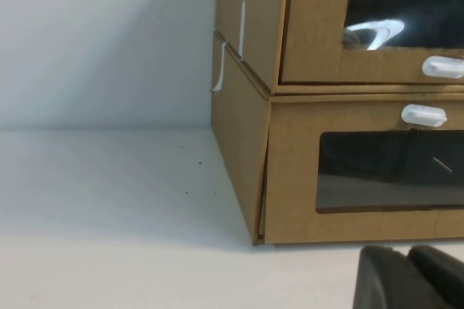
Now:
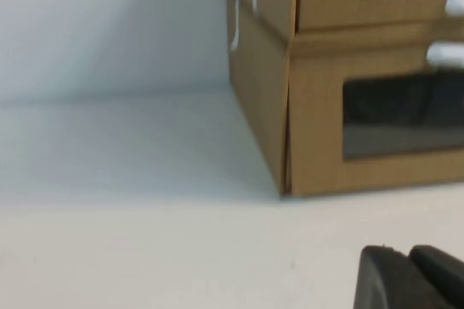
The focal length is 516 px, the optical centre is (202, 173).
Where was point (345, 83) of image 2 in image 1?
[322, 136]
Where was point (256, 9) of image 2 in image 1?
[241, 56]
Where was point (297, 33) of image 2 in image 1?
[280, 85]
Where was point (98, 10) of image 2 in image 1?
[86, 43]
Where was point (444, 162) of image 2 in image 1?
[414, 219]
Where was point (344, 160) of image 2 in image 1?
[317, 212]
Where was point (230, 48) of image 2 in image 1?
[214, 90]
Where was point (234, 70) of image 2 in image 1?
[216, 111]
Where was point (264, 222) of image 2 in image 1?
[236, 267]
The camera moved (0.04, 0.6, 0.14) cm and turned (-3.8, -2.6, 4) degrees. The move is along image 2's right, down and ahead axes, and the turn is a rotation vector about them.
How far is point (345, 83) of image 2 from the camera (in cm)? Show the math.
Match in image 1: (322, 136)
Lens distortion: small
With the camera's turn undone = (322, 136) rotated by (3.8, 2.6, -4) degrees = (344, 91)
Parallax in y = 91 - 83 = 8 px, too small to triangulate
Estimated depth ≈ 42.7 cm
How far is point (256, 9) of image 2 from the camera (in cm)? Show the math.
Match in image 1: (241, 56)
Lens distortion: small
With the camera's turn undone = (241, 56) rotated by (3.8, 2.6, -4) degrees = (256, 16)
Parallax in y = 16 - 9 = 7 px, too small to triangulate
Estimated depth ≈ 51.9 cm
